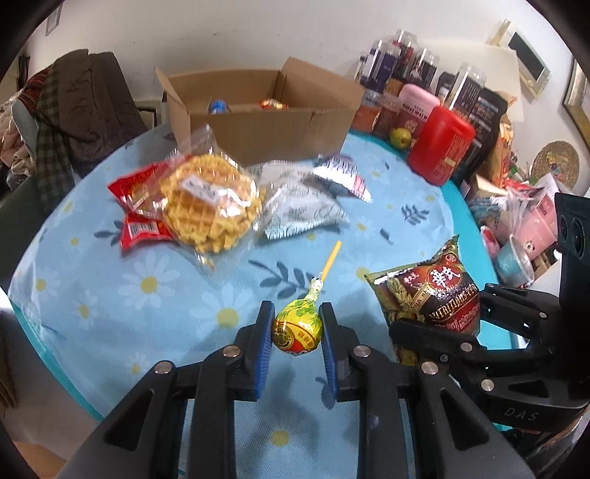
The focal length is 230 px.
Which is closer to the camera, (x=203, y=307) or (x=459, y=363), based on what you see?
(x=459, y=363)

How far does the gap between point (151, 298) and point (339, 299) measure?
153mm

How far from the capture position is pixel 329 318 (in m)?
0.101

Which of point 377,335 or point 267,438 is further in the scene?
point 377,335

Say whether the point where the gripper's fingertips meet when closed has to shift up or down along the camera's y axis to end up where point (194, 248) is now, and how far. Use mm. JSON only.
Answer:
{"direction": "up", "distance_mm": 35}

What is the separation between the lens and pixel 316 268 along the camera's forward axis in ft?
0.652

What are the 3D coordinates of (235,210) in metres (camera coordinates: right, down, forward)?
(-0.047, -0.031, 0.177)

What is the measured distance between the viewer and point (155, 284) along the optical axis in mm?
154

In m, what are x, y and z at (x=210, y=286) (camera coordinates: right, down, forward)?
(-0.066, 0.029, 0.166)

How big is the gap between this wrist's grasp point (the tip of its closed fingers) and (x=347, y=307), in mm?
70

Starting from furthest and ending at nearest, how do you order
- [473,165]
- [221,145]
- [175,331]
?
[473,165]
[221,145]
[175,331]

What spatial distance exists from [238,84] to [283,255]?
0.376 metres

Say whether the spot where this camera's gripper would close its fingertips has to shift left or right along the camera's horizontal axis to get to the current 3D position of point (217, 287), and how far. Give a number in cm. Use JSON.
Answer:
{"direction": "left", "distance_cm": 5.9}

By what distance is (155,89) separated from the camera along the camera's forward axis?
0.612m

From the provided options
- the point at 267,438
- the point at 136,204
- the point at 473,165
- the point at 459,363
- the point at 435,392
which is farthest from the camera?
the point at 473,165

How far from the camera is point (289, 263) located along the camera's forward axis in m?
0.196

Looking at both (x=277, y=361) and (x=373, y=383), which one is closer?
(x=373, y=383)

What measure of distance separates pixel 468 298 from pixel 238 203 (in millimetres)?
178

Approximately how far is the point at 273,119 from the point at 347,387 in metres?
0.243

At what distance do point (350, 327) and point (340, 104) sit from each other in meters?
0.311

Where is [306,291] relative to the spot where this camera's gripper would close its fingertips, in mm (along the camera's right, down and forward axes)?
(10, 0, 53)

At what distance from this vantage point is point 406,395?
2.47 inches

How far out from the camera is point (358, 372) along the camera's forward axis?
7.0 centimetres

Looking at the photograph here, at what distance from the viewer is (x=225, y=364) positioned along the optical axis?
0.069m

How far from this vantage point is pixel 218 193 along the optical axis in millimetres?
169

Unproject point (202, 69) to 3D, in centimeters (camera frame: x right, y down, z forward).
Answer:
(-31.1, -61.5, 54.1)

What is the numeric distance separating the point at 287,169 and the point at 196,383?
0.205 metres
